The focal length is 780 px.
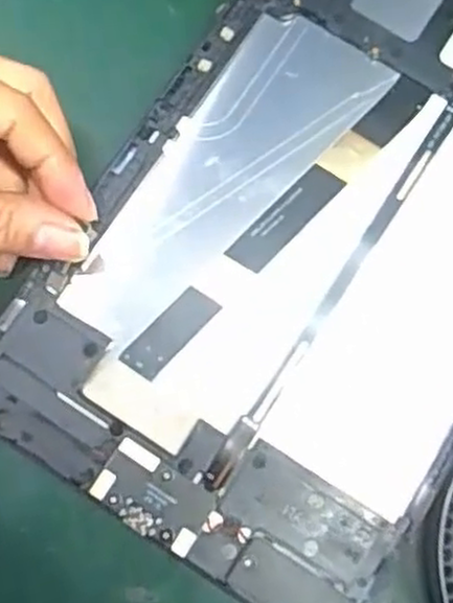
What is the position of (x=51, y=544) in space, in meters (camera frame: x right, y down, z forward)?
(-0.058, 0.080, 0.266)

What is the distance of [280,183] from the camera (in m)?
0.271

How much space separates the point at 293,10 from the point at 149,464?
0.555 feet

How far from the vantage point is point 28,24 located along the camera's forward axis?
0.974 ft

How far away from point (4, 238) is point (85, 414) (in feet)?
0.204

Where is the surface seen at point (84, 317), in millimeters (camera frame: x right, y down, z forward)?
(-47, 5, 263)

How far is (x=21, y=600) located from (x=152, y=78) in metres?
0.189

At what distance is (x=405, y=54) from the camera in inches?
10.92

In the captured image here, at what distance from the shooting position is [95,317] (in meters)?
0.263

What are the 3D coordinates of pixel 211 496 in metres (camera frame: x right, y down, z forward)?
(-0.004, 0.062, 0.252)

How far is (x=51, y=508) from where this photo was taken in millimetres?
269

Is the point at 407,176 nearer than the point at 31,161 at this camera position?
No

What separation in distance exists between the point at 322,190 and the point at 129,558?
14.1 cm

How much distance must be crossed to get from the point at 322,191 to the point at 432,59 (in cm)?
6.6

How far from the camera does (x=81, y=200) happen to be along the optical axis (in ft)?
0.821

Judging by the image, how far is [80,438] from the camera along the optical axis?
256 millimetres

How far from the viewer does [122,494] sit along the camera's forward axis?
0.251 m

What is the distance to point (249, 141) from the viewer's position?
27.5 centimetres

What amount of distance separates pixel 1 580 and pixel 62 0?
212 mm
